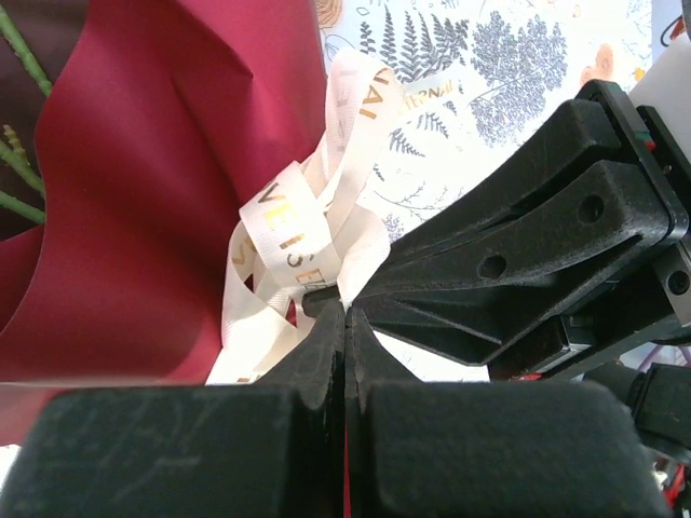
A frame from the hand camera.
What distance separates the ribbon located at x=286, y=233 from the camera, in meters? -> approx. 0.138 meters
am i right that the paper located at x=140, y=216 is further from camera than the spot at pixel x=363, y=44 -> nope
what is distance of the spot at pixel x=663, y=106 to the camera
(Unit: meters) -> approx. 0.123 meters
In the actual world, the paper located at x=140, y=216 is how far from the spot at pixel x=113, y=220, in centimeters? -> approx. 1.1 centimeters
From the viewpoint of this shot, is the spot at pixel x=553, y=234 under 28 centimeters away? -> yep
